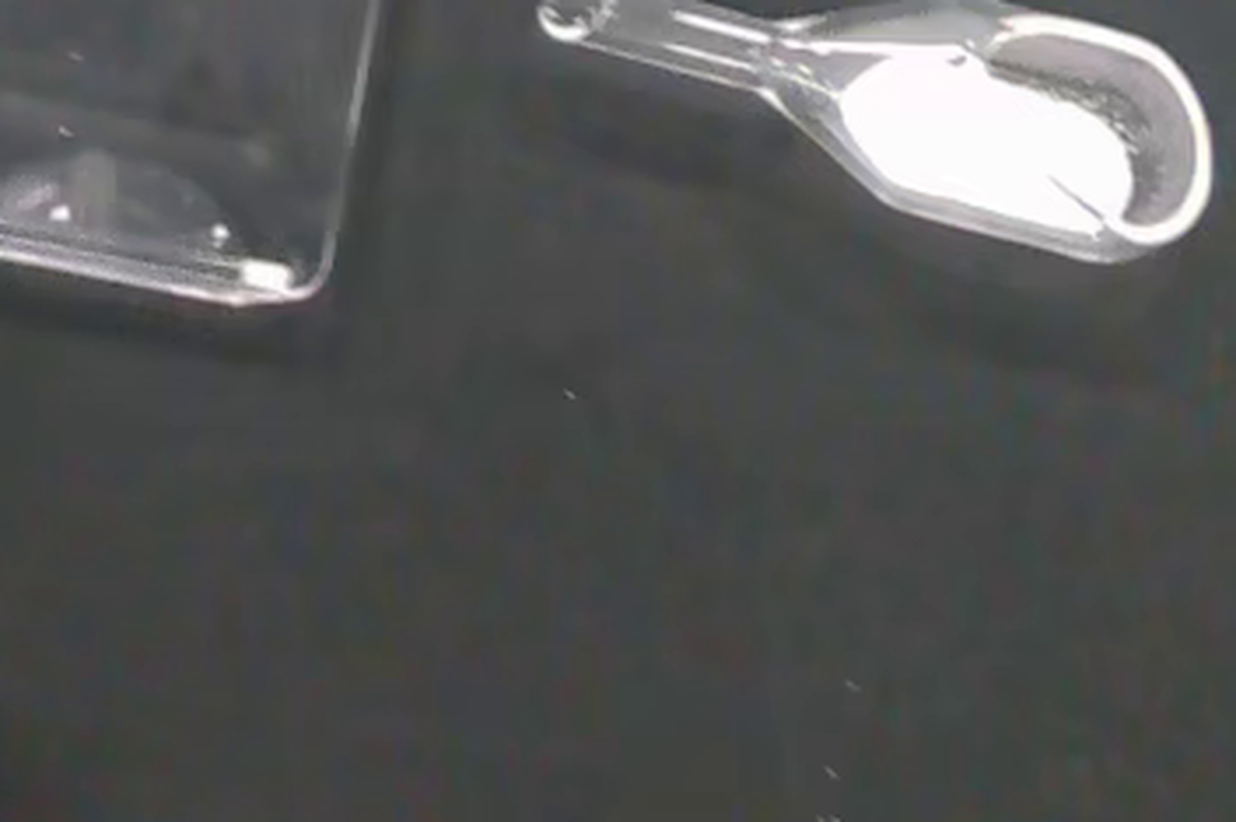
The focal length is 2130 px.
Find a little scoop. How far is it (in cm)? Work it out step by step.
Position in the image: (999, 120)
Edges: (545, 1), (1209, 173)
Apparent size = √((1209 − 545)² + (173 − 1)²) = 686 px
Actual size ≈ 10.7 cm
Depth = focal length × actual size / apparent size = 2130 × 10.7 / 686 = 33.2 cm
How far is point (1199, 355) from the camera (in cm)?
34.0
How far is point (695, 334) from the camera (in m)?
0.33
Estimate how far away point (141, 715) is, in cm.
30.0
